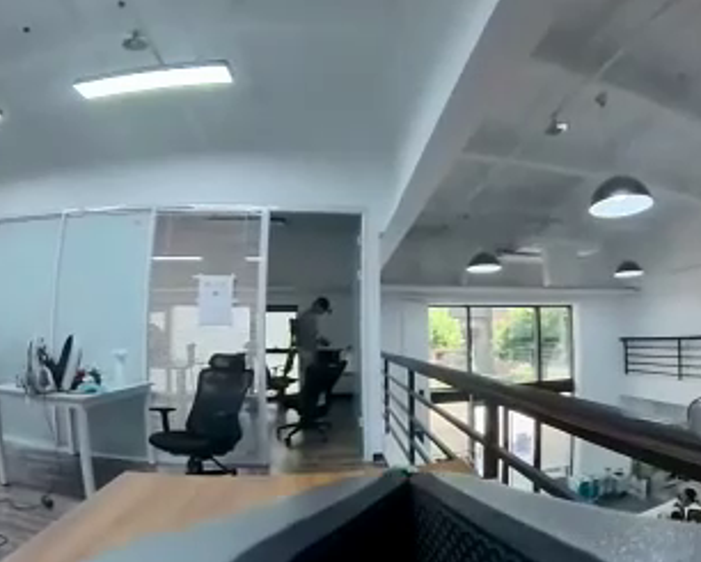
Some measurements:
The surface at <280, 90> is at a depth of 3.30 m.
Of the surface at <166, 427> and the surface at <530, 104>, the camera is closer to the surface at <166, 427>.
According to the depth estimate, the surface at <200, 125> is 3.35 m from the camera.
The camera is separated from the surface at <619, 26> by 2.05 m.
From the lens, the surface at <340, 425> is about 4.21 m away.
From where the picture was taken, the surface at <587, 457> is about 5.40 m away.
